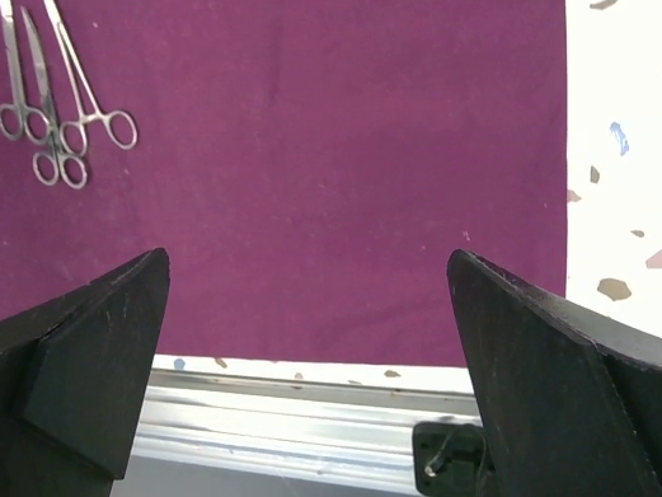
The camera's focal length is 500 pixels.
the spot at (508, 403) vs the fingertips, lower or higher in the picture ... Lower.
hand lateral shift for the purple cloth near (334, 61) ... Right: 1.5 cm.
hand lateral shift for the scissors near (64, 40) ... Left: 17.8 cm.
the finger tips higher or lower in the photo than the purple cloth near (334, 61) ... Lower.
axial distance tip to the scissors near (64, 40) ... 23.5 cm.
